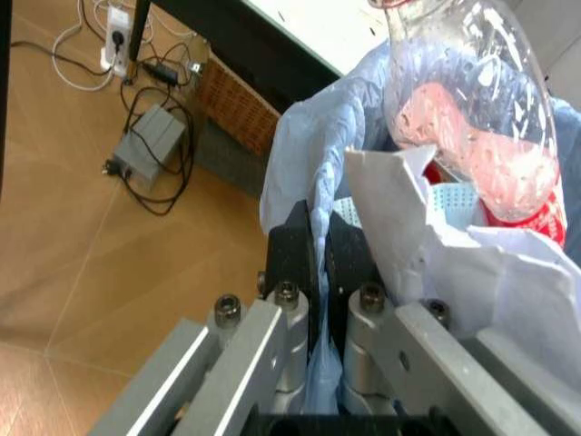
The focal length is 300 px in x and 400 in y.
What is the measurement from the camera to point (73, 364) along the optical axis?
0.68 meters

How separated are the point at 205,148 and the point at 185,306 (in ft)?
1.48

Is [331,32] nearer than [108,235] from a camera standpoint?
Yes

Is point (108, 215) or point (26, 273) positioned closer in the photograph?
point (26, 273)

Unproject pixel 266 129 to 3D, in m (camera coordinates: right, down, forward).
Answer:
(-0.081, -0.246, 1.076)

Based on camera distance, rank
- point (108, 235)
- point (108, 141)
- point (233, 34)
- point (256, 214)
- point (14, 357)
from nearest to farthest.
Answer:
point (233, 34) < point (14, 357) < point (108, 235) < point (108, 141) < point (256, 214)

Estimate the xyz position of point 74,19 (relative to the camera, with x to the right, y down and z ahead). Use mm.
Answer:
(-813, -570, 1110)

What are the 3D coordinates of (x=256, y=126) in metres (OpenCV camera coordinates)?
(-0.117, -0.253, 1.072)

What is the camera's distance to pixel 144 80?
1.16 meters

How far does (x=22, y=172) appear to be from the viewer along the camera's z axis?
0.80 meters

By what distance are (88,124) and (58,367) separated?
58.1 centimetres

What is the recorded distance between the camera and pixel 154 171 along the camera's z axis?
0.97 meters

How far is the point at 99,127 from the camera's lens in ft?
3.19

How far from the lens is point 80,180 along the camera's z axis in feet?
2.85

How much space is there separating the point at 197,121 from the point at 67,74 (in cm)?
43.9

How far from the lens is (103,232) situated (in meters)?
0.84

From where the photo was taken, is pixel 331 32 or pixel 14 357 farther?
pixel 14 357

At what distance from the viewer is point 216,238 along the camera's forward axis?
1.02m

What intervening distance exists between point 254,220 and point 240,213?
0.06 meters

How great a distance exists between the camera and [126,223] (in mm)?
882

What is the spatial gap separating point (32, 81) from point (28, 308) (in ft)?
1.89

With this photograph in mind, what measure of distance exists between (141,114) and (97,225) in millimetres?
384

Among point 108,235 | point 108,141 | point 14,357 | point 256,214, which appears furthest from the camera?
point 256,214
